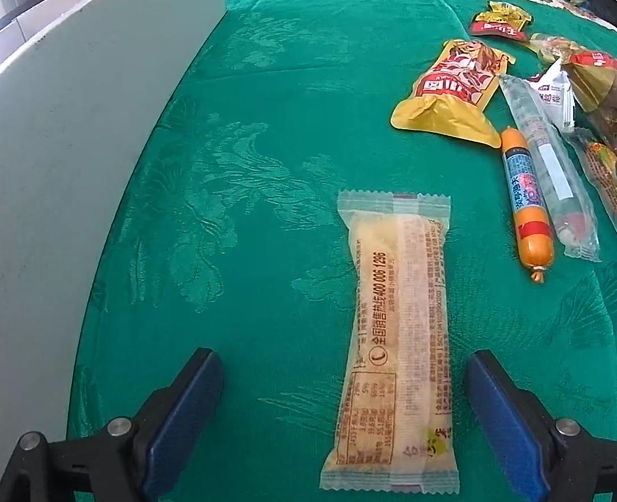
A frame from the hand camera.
Query: What's the depth to the small red packet seen at <500, 21>? (Unit: metres)
Result: 0.270
Query: What is the depth value of the grey board seen at <52, 152>? (Unit: metres)
Result: 0.107
Query: How much depth separates the small orange sausage seen at <526, 204> from the green cloth seen at <280, 152>? (Unit: metres)
Result: 0.040
Query: What is the depth value of the long pale cake bar seen at <395, 341>? (Unit: metres)
Result: 0.120
